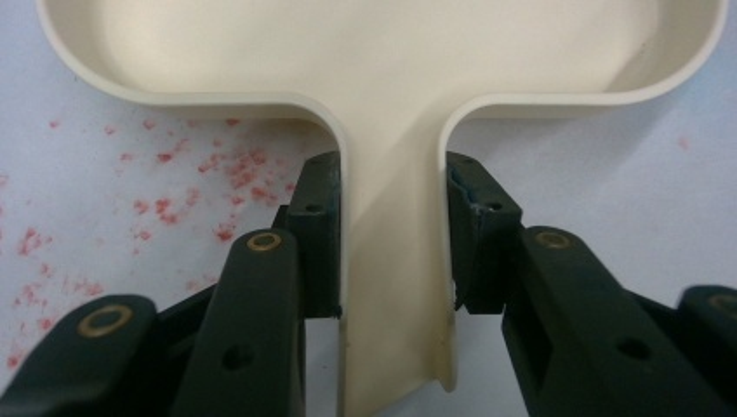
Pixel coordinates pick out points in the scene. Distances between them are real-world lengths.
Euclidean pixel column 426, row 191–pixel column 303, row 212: 4.0 cm
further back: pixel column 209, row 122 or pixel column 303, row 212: pixel column 209, row 122
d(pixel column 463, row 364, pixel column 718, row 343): 7.6 cm
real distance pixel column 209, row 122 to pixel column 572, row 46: 11.1 cm
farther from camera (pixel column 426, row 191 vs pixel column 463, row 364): pixel column 463, row 364
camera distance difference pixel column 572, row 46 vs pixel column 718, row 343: 5.6 cm
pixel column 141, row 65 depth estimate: 10.5 cm
